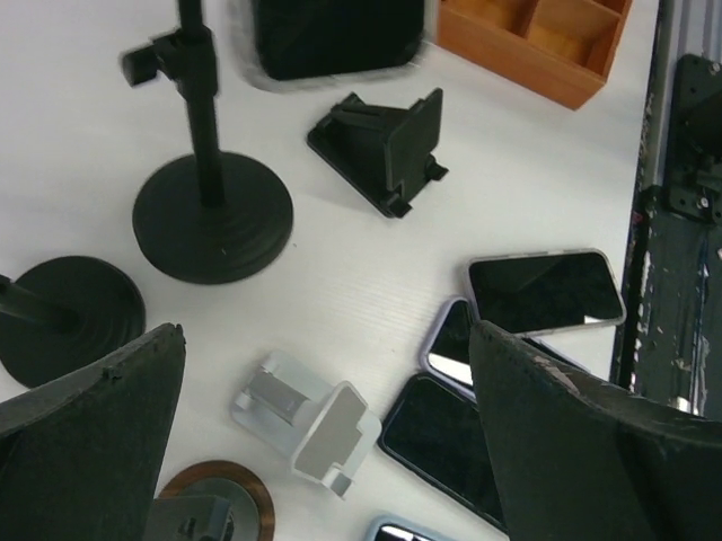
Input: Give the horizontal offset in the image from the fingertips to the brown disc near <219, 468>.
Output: From here, 8.5 centimeters left.
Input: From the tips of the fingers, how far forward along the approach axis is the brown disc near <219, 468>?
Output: About 4.2 centimeters along the axis.
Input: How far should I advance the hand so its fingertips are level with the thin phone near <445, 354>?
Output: About 13.1 centimeters along the axis.
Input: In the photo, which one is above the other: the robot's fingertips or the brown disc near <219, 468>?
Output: In the photo, the robot's fingertips are above the brown disc near <219, 468>.
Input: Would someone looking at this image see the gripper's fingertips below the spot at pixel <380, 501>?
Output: No.
